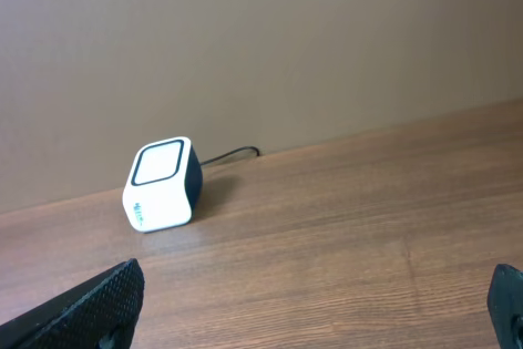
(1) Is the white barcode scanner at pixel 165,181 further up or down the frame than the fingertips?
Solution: up
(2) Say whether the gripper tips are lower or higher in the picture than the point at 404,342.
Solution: higher
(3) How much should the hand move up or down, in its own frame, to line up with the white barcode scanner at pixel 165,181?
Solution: down by 6.7 in
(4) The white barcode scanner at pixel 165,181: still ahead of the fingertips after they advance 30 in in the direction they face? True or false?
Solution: false
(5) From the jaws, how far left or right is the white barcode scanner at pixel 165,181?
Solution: left by 8.1 in
